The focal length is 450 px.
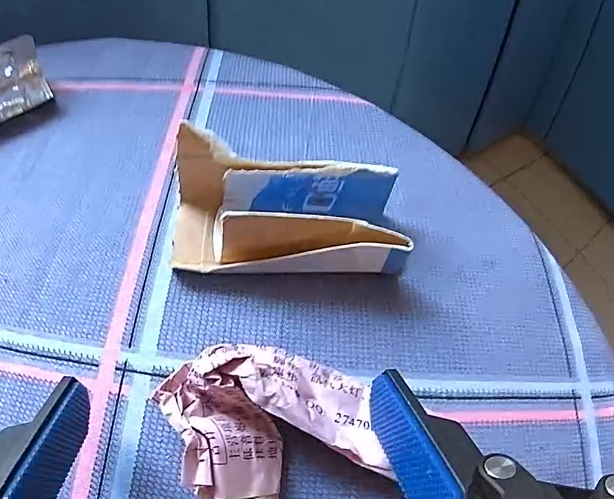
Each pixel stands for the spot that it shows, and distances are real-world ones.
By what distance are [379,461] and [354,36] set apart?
0.646 metres

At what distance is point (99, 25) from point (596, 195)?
1.364m

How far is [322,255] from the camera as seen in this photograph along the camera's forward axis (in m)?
0.148

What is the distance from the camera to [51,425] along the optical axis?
8.2 centimetres

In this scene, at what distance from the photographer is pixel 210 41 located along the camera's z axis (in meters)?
0.500

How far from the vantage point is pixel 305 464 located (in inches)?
4.72

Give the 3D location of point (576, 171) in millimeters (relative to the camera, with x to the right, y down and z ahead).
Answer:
(847, -240, 1216)

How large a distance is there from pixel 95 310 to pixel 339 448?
9.1cm

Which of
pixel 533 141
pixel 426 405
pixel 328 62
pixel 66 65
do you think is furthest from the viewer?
pixel 533 141

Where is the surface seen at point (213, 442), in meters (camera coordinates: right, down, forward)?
(-0.022, 0.048, 0.104)

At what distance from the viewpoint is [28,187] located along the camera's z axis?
0.169m

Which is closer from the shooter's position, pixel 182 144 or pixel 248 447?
pixel 248 447

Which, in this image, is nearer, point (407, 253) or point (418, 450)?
point (418, 450)

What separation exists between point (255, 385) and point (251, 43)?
0.525 metres

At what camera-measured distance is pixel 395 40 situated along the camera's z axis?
69.3 cm

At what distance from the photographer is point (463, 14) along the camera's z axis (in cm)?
74.3

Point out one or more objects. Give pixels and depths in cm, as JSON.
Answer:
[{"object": "crumpled pink paper", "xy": [256, 419], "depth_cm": 11.4}]

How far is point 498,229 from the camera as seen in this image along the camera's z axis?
0.614 ft
